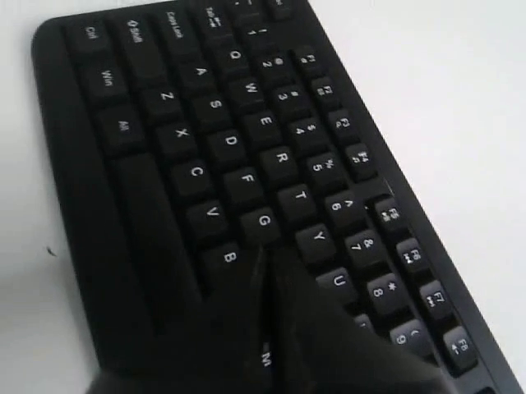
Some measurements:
Relative to the gripper, the keyboard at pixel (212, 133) is on the left.
The gripper's vertical error to the keyboard, expressed in its own frame, is 0.031 m up.
The keyboard has a depth from the camera of 0.177 m.
